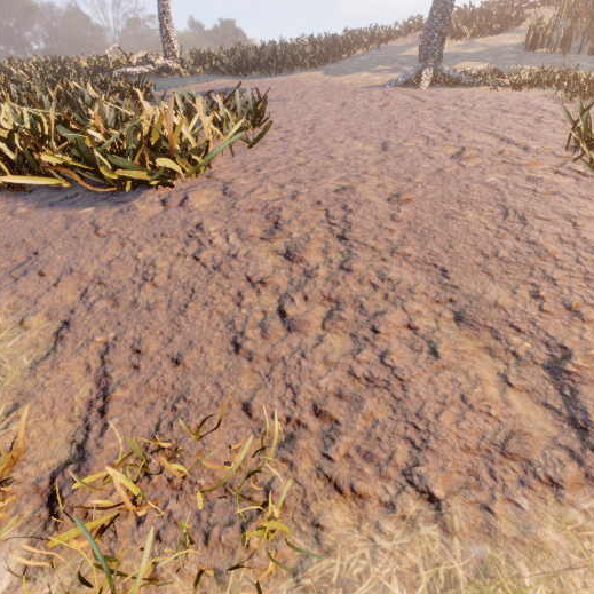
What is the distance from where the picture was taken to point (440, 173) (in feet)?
15.9

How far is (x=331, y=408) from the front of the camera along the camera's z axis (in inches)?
91.6

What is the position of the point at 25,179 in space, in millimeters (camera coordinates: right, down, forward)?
(-3346, -1455, 4633)

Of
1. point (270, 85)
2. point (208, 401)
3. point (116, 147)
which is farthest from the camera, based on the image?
point (270, 85)

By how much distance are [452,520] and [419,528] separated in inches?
6.7

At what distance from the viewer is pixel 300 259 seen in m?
3.52

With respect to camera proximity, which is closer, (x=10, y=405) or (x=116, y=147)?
(x=10, y=405)

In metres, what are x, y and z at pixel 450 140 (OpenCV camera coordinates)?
(2.66, -2.71, 6.30)

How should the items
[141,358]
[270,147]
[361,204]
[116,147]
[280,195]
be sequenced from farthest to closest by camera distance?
[270,147] > [116,147] > [280,195] > [361,204] > [141,358]

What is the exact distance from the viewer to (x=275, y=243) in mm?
3747

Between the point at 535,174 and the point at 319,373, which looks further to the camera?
the point at 535,174

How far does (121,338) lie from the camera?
300 cm

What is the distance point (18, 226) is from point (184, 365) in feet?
10.6

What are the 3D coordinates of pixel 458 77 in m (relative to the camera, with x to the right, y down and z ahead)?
(4.83, -6.55, 10.91)

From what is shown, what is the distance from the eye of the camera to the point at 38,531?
192 cm

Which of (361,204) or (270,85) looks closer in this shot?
(361,204)

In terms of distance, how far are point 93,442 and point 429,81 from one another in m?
13.5

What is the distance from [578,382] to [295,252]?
2433 millimetres

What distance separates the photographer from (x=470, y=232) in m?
3.53

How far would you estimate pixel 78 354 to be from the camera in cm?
291

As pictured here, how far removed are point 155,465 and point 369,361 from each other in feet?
4.93

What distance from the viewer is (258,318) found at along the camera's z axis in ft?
9.87

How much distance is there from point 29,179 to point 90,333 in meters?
2.88
